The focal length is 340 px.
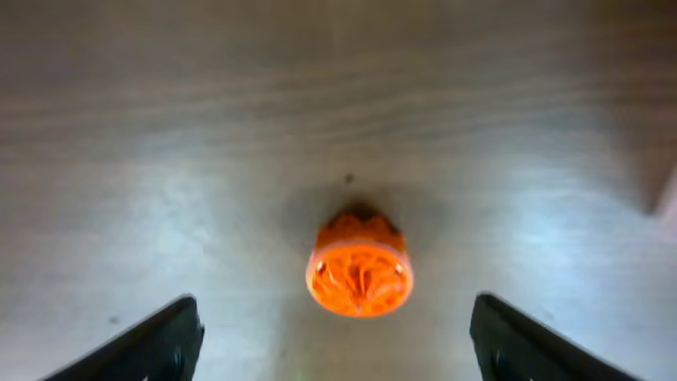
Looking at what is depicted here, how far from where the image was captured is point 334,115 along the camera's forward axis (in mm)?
145

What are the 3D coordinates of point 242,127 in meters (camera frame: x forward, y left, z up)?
(0.151, 0.043, 0.028)

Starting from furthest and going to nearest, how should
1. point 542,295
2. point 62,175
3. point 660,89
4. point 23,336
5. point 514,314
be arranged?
point 23,336, point 542,295, point 62,175, point 660,89, point 514,314

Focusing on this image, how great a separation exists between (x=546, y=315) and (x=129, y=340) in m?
0.220

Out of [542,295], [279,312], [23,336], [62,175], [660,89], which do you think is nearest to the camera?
[660,89]

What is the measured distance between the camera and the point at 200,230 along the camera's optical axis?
0.187 m

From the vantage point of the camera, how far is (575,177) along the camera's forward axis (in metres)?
0.152

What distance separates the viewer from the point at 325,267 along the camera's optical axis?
16.2 cm

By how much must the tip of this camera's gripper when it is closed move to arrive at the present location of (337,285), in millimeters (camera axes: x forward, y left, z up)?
(68, 0, -11)

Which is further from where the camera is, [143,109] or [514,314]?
[143,109]

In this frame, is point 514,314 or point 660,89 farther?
point 660,89

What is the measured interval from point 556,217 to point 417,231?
6.7 cm

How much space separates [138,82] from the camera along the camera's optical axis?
143 millimetres

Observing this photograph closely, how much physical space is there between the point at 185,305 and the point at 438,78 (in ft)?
0.379

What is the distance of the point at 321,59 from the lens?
0.132 metres

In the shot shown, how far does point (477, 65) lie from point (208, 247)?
0.162 meters

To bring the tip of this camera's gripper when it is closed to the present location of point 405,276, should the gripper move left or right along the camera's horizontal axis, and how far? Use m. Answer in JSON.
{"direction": "right", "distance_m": 0.032}

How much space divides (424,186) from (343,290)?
0.205 ft

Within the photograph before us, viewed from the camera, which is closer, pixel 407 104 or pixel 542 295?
pixel 407 104

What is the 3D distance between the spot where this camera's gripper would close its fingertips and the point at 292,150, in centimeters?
8.2

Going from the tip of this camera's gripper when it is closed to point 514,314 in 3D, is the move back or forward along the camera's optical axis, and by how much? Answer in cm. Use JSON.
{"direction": "back", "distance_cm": 1.8}

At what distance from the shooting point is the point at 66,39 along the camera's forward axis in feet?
0.443

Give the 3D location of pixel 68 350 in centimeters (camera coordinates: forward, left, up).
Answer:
(27.2, 21.8, -12.8)

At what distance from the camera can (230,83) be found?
0.140 meters

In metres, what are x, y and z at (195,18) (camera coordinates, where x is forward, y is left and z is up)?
(0.127, 0.054, 0.064)

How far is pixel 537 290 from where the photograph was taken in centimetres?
19.3

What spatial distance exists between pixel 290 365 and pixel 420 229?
0.161m
